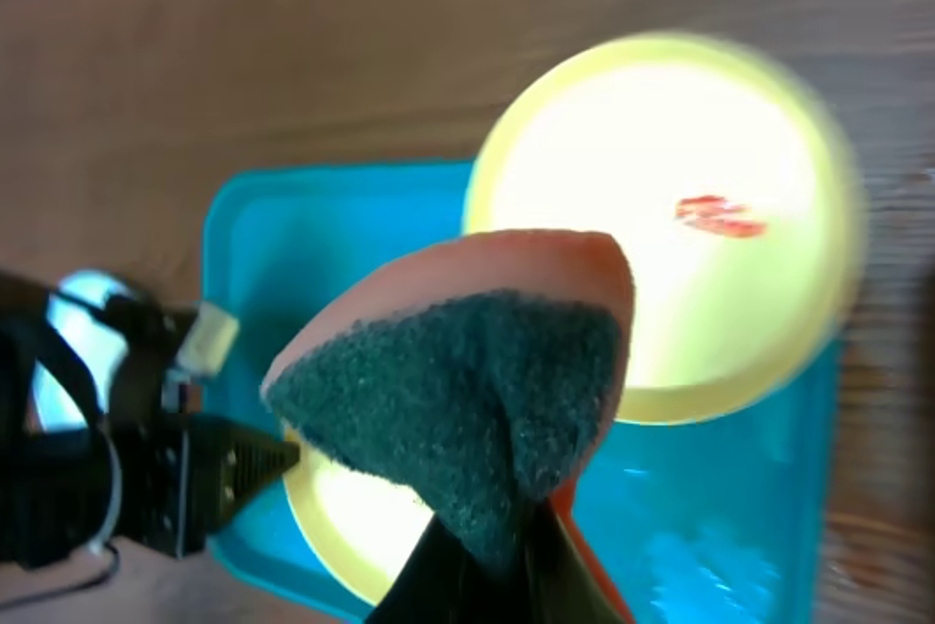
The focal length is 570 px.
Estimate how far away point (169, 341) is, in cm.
30.2
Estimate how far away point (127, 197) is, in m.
0.489
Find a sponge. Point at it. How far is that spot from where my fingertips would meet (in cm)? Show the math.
Where the fingertips would meet: at (492, 514), depth ≈ 9.5 cm
Sponge: at (464, 378), depth ≈ 7.5 cm
Forward = object depth - fingertip depth = 7.5 - 9.5 = -2.0 cm
Right of the fingertips ≈ -0.4 cm
Down from the fingertips ≈ -2.5 cm
Total distance = √(forward² + right² + down²) = √((-2.0)² + (-0.4)² + (-2.5)²) = 3.2 cm
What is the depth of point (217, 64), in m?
0.435
